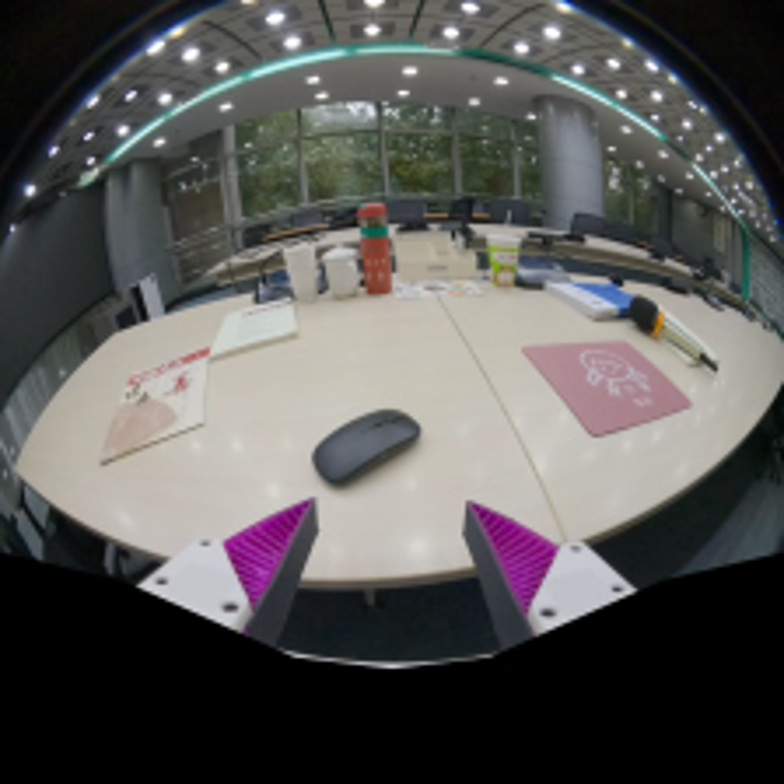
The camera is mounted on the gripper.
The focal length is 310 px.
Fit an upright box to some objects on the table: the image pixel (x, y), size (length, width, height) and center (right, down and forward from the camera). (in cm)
- black computer mouse: [348, 453], [10.3, 4.9, 2.5], [-2.3, 5.4, 29.2] cm

